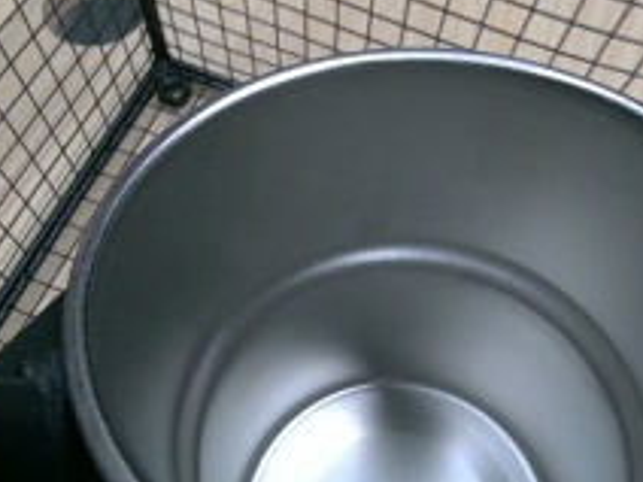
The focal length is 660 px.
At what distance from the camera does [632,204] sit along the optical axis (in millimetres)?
81

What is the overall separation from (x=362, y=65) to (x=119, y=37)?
0.896ft

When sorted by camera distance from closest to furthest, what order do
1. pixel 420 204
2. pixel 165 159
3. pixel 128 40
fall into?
pixel 165 159 < pixel 420 204 < pixel 128 40

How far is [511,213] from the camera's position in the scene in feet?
0.309

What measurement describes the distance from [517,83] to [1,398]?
67 millimetres

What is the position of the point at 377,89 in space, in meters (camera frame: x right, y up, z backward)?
(0.007, 0.020, -0.085)

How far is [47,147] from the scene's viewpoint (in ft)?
0.956

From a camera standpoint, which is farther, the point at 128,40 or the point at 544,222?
the point at 128,40

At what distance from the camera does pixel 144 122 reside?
30.3 cm

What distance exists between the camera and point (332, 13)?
13.17 inches

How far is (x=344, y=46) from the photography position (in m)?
0.326

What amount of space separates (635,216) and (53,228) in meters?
0.243

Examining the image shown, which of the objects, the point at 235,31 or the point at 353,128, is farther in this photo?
the point at 235,31

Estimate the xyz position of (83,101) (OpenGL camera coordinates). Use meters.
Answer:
(-0.107, 0.063, -0.303)

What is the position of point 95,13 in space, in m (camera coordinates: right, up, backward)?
(-0.111, 0.112, -0.329)

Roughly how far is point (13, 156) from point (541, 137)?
0.861 ft

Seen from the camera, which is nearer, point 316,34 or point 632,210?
point 632,210

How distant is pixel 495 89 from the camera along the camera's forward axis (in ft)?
0.270

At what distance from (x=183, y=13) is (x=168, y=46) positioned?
0.040 metres

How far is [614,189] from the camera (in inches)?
3.23

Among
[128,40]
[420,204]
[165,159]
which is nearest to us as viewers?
[165,159]

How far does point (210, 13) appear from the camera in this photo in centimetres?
33.2
